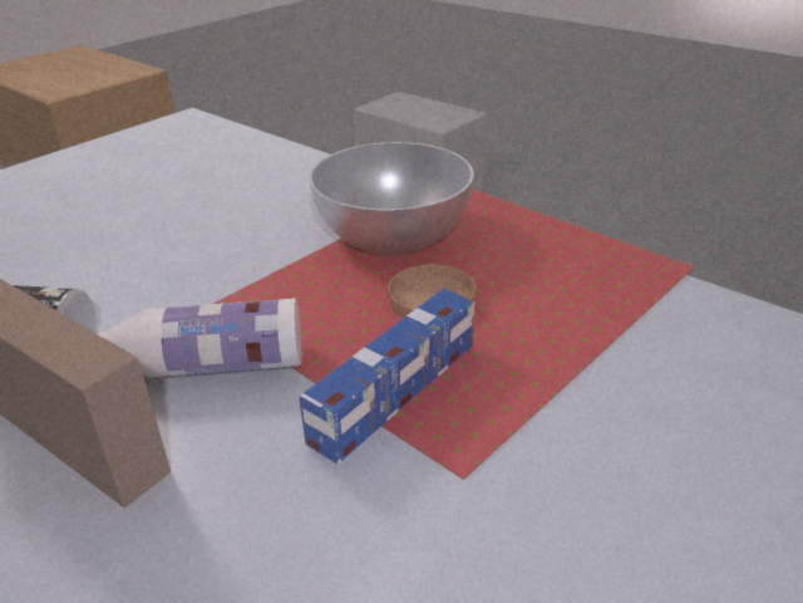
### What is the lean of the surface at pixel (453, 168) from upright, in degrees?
Approximately 9 degrees.

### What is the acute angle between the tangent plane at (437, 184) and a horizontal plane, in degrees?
Approximately 62 degrees.

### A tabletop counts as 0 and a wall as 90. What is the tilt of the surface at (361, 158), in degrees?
Approximately 83 degrees.

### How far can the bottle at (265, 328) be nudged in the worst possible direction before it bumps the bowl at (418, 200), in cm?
Approximately 14 centimetres.

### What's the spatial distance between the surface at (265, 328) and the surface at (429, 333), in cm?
Approximately 15 centimetres.

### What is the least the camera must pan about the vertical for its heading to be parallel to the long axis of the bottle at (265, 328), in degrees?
Approximately 85 degrees.

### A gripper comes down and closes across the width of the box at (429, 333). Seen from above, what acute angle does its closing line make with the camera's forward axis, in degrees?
Approximately 51 degrees.

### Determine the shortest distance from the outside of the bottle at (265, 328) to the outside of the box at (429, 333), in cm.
Approximately 6 centimetres.

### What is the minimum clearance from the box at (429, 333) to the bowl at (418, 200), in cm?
Approximately 12 centimetres.

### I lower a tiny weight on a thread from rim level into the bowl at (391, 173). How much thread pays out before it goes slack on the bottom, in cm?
Approximately 8 centimetres.

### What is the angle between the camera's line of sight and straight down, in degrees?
Approximately 56 degrees.

